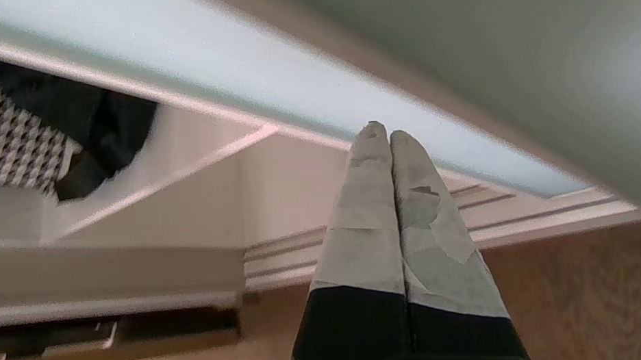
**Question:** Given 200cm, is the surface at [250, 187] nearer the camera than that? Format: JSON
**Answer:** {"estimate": true}

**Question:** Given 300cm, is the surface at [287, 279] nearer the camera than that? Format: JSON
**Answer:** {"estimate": true}

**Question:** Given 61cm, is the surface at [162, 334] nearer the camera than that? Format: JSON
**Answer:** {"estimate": false}

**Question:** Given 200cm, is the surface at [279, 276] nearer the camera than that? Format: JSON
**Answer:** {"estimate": true}

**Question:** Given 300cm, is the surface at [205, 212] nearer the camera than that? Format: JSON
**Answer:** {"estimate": true}

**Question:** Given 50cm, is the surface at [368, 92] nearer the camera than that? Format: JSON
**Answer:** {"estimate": true}

